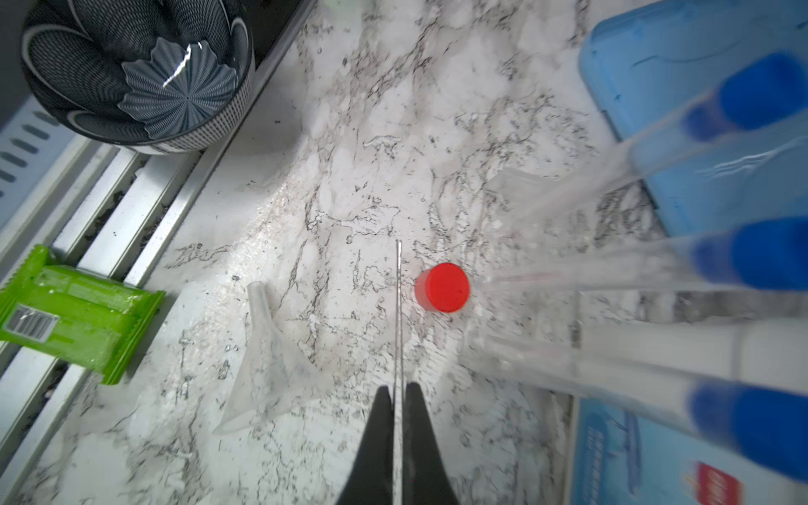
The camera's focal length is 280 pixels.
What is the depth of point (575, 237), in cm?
24.0
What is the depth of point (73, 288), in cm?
16.7
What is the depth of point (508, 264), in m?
0.226
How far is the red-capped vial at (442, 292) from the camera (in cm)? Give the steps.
Actual size ≈ 2.9 cm
Opposite edges: (442, 263), (442, 312)
Size in pixels = 312 - 263 = 49 px
Depth = focal length × actual size / size in pixels = 280 × 2.9 / 49 = 16.6 cm
